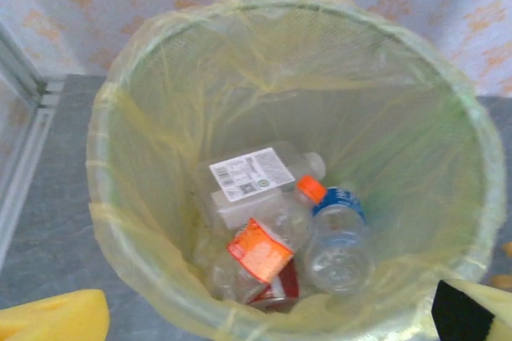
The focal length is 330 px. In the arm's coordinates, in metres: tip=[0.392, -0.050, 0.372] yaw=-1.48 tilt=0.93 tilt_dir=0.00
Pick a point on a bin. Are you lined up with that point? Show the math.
Bin: at (252, 73)
Where the gripper would land if lowered straight down: (253, 317)
Error right in the picture ≈ -0.001 m
Error up in the picture ≈ 0.222 m
Picture right, in the arm's axes = (cos(yaw), sin(yaw)) = (cos(-1.48), sin(-1.48)) = (0.091, -0.996)
Picture up, in the arm's axes = (-sin(yaw), cos(yaw)) = (0.996, 0.091)
Move = error right × picture right + error up × picture up = -0.001 × (0.091, -0.996) + 0.222 × (0.996, 0.091) = (0.221, 0.021) m
Target = tip + move = (0.392, -0.050) + (0.221, 0.021) = (0.613, -0.029) m
Distance to move = √(0.221² + 0.021²) = 0.222 m
Lined up (within 0.02 m)? 0.222 ≥ 0.02, so no
